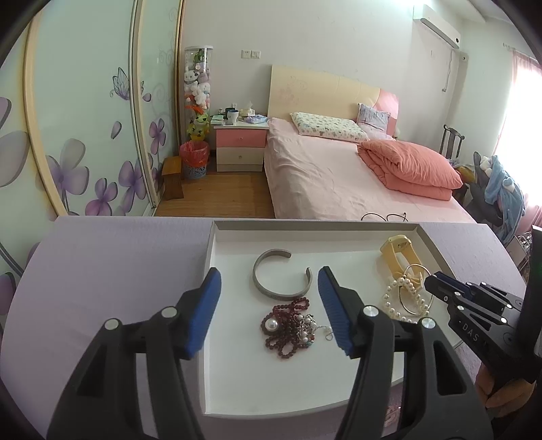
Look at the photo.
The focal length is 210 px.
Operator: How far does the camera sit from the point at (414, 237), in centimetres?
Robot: Approximately 29.3 centimetres.
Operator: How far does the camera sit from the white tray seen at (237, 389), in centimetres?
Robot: Approximately 13.3 centimetres.
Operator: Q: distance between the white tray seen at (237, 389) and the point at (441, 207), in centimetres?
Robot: Approximately 150.8 centimetres.
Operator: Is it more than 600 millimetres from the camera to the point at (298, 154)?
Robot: Yes.
